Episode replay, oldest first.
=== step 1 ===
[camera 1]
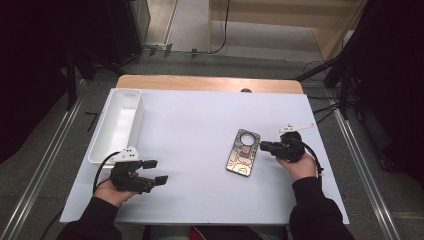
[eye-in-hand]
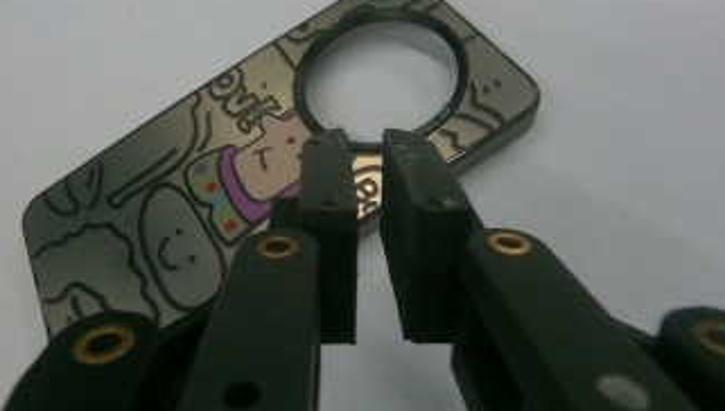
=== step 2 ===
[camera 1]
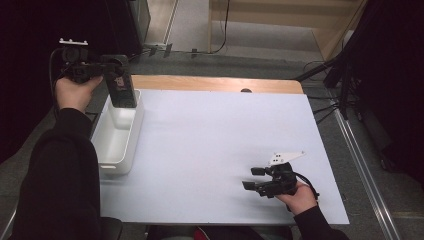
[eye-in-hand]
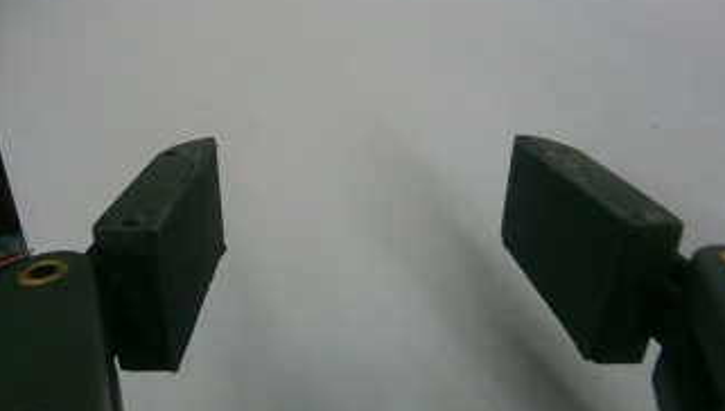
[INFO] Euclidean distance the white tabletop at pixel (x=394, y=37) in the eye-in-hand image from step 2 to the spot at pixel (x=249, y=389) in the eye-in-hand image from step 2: 13.3 centimetres
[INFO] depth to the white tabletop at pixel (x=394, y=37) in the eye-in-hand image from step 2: 18.6 centimetres
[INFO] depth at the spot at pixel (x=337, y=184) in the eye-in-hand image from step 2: 16.5 centimetres
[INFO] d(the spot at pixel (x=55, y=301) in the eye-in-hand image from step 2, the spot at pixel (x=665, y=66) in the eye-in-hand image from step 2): 16.5 centimetres
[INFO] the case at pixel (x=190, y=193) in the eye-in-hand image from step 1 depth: 15.3 centimetres
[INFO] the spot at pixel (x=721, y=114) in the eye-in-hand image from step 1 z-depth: 14.4 centimetres
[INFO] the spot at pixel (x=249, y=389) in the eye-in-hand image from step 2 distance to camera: 14.4 centimetres
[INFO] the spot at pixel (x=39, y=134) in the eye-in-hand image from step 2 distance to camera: 22.9 centimetres
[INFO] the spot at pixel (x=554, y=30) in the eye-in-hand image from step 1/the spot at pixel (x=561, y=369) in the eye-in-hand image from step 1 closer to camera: The spot at pixel (x=561, y=369) in the eye-in-hand image from step 1
